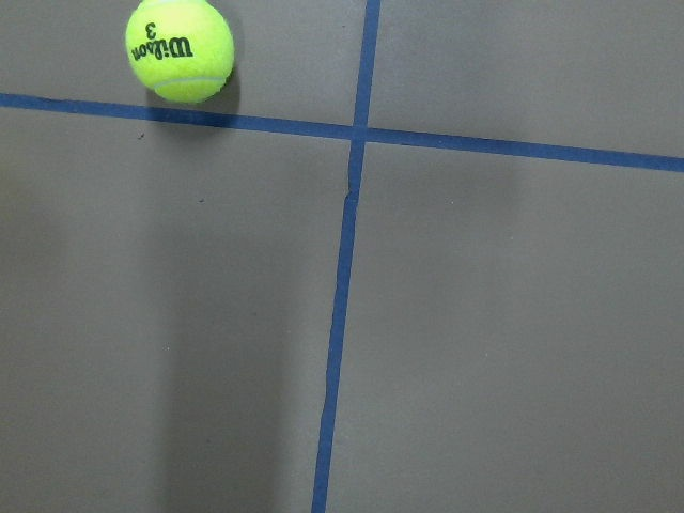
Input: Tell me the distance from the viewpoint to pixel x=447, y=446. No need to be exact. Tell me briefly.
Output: The distance between the lens and pixel x=447, y=446 is 358 mm.
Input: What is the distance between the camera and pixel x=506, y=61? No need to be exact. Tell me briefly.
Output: Pixel x=506, y=61 lies at roughly 351 mm from the camera.
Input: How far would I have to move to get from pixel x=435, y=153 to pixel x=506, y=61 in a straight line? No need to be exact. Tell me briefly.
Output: A straight line from pixel x=435, y=153 to pixel x=506, y=61 would be 82 mm long.
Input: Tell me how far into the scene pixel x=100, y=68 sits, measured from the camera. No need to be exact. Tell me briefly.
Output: The distance between the lens and pixel x=100, y=68 is 363 mm.
